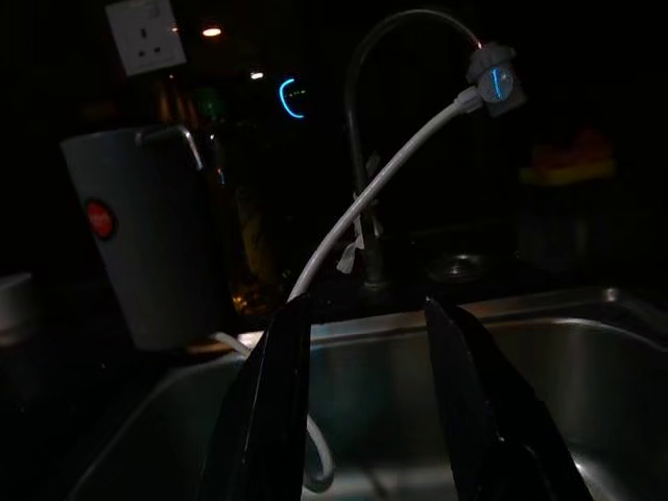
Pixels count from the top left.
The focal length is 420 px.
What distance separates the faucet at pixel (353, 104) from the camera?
around 455 millimetres

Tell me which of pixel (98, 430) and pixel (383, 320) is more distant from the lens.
pixel (383, 320)

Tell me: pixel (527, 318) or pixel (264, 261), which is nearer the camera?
pixel (527, 318)

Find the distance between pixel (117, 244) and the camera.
around 425 millimetres

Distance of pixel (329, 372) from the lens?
around 461 millimetres

